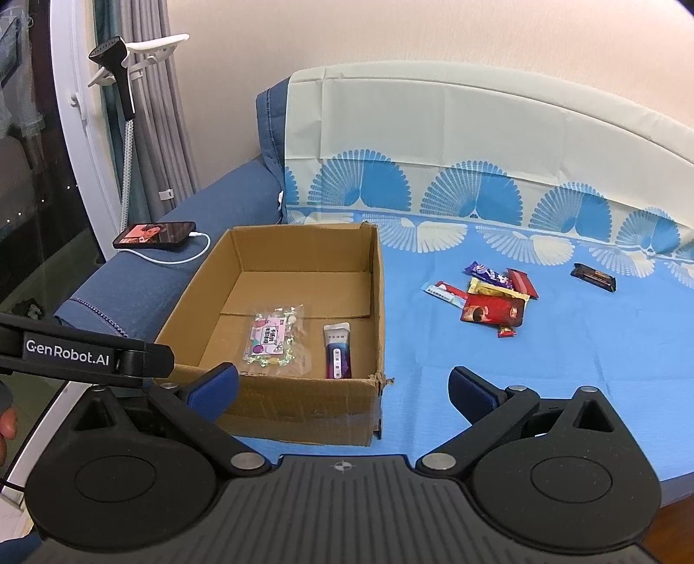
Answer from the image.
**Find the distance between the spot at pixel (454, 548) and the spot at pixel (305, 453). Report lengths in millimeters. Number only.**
381

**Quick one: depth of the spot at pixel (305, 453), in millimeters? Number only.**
371

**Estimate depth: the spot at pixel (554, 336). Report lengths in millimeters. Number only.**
482

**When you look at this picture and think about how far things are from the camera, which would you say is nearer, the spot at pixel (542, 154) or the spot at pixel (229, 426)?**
spot at pixel (229, 426)

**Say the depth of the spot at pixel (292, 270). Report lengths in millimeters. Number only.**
636

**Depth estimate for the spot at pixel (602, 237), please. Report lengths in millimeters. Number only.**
687

